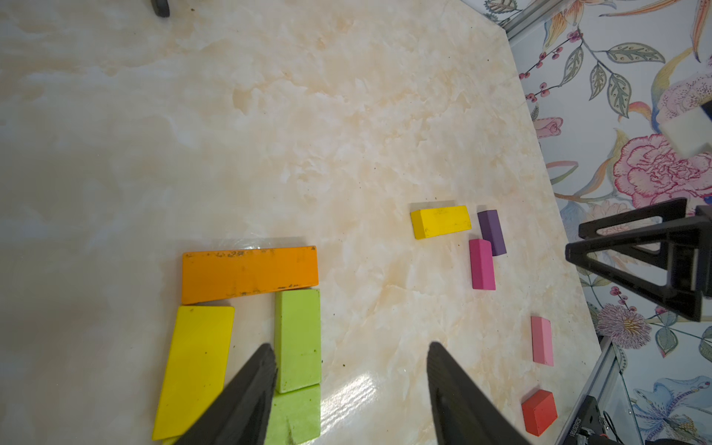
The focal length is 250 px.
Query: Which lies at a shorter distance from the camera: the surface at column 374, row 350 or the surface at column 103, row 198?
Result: the surface at column 103, row 198
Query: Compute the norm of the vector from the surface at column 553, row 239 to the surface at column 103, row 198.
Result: roughly 25.7 inches
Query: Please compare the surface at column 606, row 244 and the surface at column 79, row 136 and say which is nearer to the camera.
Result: the surface at column 79, row 136
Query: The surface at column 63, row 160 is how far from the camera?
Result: roughly 5.4 inches
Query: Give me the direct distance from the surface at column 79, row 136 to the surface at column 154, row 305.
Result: roughly 3.9 inches
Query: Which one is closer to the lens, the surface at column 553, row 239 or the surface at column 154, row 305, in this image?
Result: the surface at column 154, row 305
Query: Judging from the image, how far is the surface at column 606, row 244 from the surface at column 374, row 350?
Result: roughly 8.2 inches
